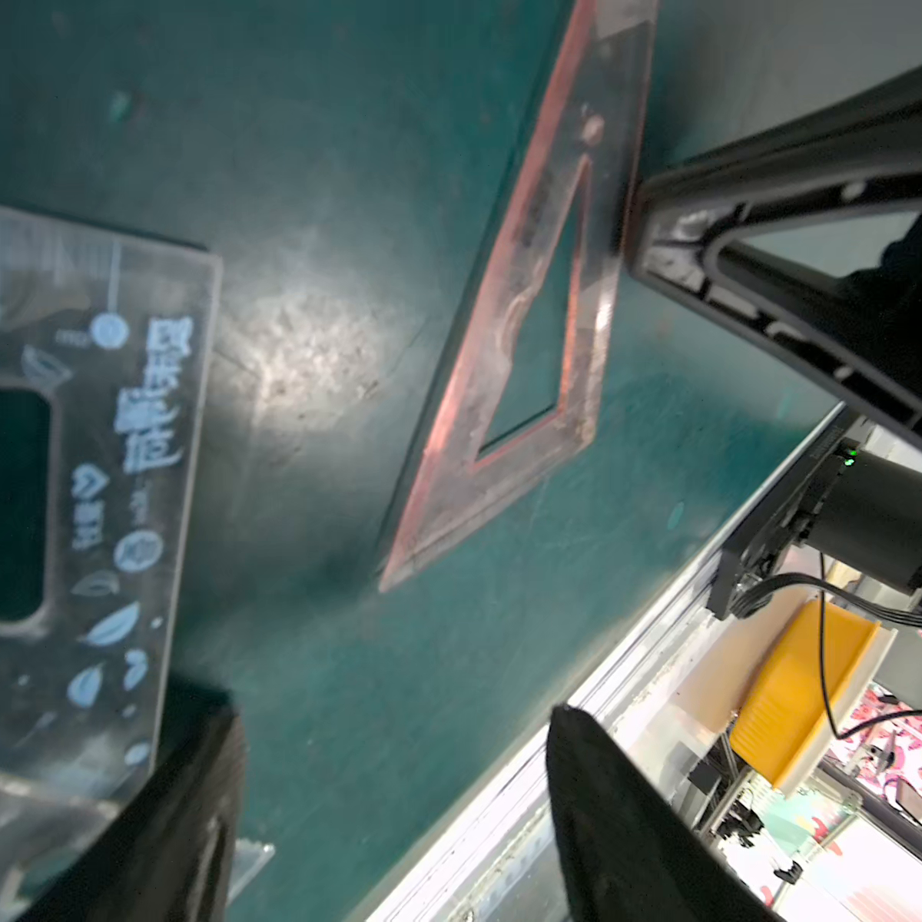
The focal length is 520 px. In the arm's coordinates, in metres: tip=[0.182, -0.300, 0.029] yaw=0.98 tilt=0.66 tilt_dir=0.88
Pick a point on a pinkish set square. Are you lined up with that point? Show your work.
Pinkish set square: pixel (514, 359)
Spot straight below the gripper: (341, 664)
Gap right in the picture ≈ 0.043 m
Gap up in the picture ≈ 0.054 m
Picture right, in the arm's axes = (cos(yaw), sin(yaw)) = (cos(0.98), sin(0.98)) = (0.557, 0.830)
Picture up, in the arm's axes = (-sin(yaw), cos(yaw)) = (-0.830, 0.557)
Move = gap right × picture right + gap up × picture up = 0.043 × (0.557, 0.830) + 0.054 × (-0.830, 0.557) = (-0.021, 0.066) m
Goal = tip + move = (0.182, -0.300) + (-0.021, 0.066) = (0.161, -0.234) m
Length of the move = √((-0.021)² + 0.066²) = 0.069 m
Lined up (within 0.02 m)? 0.069 ≥ 0.02, so no
